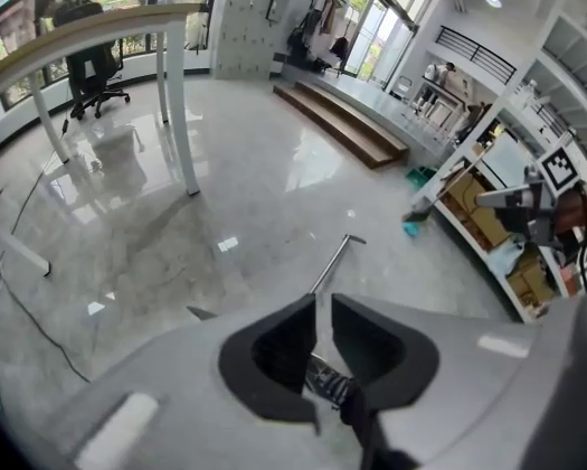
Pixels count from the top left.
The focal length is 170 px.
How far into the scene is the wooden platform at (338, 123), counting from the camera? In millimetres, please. roughly 1388 mm
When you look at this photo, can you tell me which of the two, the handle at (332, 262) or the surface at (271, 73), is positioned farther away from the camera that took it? the surface at (271, 73)
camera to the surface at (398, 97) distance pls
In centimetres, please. roughly 403.9 cm
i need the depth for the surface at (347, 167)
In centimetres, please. roughly 116.7 cm
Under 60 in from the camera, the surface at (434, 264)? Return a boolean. true
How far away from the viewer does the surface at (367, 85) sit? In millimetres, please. roughly 3019 mm
